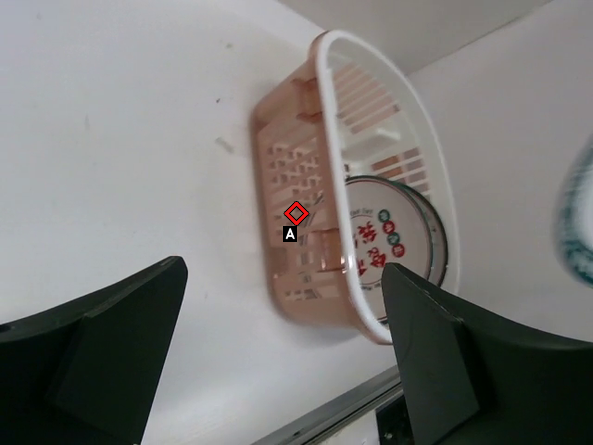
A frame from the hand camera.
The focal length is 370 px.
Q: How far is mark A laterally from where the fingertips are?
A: Right: 0.5 cm.
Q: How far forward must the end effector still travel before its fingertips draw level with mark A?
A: 21.6 cm.
